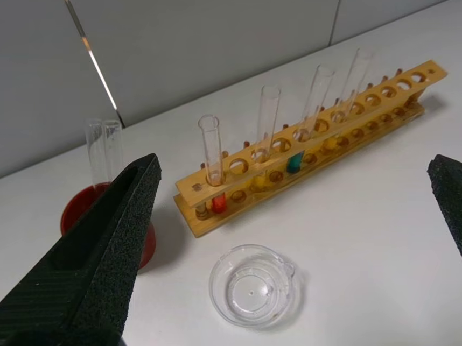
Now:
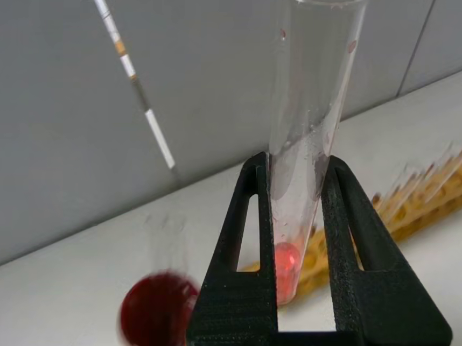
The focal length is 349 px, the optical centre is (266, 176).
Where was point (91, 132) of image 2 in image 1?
[25, 56]
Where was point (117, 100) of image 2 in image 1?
[51, 21]
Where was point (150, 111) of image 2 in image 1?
[86, 37]
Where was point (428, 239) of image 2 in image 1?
[355, 161]
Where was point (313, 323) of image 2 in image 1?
[252, 235]
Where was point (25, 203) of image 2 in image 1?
out of view
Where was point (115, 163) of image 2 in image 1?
[54, 94]
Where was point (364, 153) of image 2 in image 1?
[299, 93]
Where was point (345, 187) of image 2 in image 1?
on the gripper
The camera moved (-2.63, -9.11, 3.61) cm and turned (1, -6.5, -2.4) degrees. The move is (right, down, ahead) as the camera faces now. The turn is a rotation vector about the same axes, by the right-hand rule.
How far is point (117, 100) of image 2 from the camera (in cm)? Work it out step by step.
Match in image 1: (51, 21)
Lens distortion: small
Corrected for the turn = (51, 21) rotated by (-1, 6.5, 2.4) degrees = (110, 30)
Disparity in y = 30 - 100 = -70 px
Pixels from centre = 30 - 176 = -146 px
Depth = (focal length × move down - pixels from centre × move ahead) / disparity = (349 × (-9.11) - (-146) × 3.61) / (-70) = (-3179.39 - (-527.06)) / (-70) = -2652.33 / (-70) = 37.9 cm
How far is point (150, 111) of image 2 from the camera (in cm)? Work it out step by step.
Match in image 1: (86, 37)
Lens distortion: small
Corrected for the turn = (86, 37) rotated by (-1, 6.5, 2.4) degrees = (140, 44)
Disparity in y = 44 - 111 = -67 px
Pixels from centre = 44 - 176 = -132 px
Depth = (focal length × move down - pixels from centre × move ahead) / disparity = (349 × (-9.11) - (-132) × 3.61) / (-67) = (-3179.39 - (-476.52)) / (-67) = -2702.87 / (-67) = 40.3 cm
